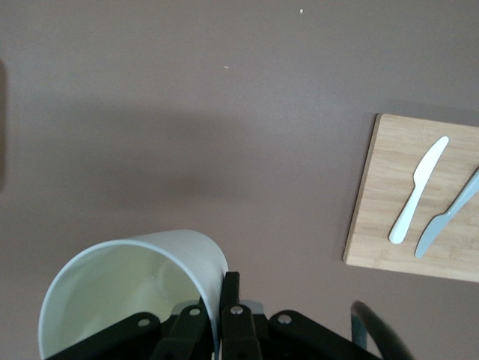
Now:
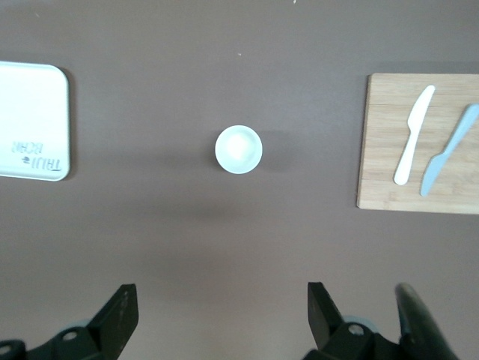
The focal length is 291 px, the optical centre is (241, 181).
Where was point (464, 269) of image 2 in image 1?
[447, 335]
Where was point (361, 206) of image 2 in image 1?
[348, 262]
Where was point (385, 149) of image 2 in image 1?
[383, 202]
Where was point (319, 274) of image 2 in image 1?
hidden
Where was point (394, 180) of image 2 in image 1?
[389, 237]
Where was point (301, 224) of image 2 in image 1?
[278, 275]
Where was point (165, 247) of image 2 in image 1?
hidden
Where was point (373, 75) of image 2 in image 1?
[383, 116]
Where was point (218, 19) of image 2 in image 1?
[203, 19]
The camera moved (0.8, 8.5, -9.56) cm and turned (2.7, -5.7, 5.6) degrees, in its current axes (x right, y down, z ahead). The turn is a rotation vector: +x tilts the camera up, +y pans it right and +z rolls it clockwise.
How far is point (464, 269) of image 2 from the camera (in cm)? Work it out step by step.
Match in image 1: (447, 335)
Lens distortion: small
With the camera's turn undone = (447, 335) rotated by (-2.7, 5.7, -5.6) degrees = (517, 342)
Parallax in y = 342 - 269 = 73 px
Pixels from centre = 342 - 181 = 161 px
Depth = (focal length * move down - pixels from centre * move ahead) / parallax = (291 * 8.5 - 161 * (-9.56)) / 73 = (2473.5 - (-1539.16)) / 73 = 4012.66 / 73 = 55.0 cm
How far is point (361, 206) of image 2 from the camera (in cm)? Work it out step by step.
Match in image 1: (348, 262)
Lens distortion: small
With the camera's turn undone = (348, 262) rotated by (-2.7, 5.7, -5.6) degrees = (393, 268)
Parallax in y = 268 - 206 = 62 px
Pixels from centre = 268 - 181 = 87 px
Depth = (focal length * move down - pixels from centre * move ahead) / parallax = (291 * 8.5 - 87 * (-9.56)) / 62 = (2473.5 - (-831.72)) / 62 = 3305.22 / 62 = 53.3 cm
